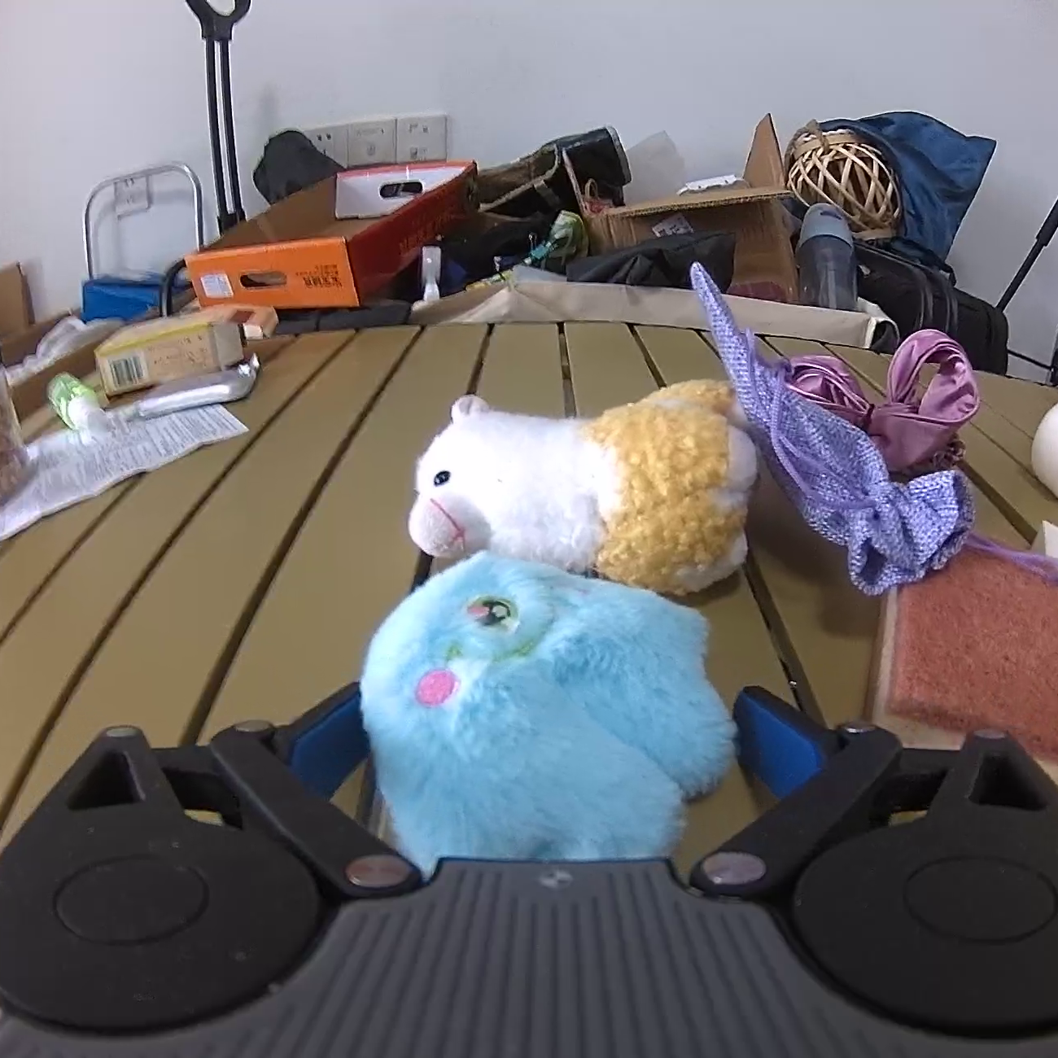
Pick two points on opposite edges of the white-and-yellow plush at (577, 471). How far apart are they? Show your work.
Real span ≈ 11.0 cm
Edges: (426, 450), (751, 496)
Apparent span = √((751 - 426)² + (496 - 450)²) = 328 px
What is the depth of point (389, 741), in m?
0.114
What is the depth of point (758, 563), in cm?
22.1
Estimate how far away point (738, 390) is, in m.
0.180
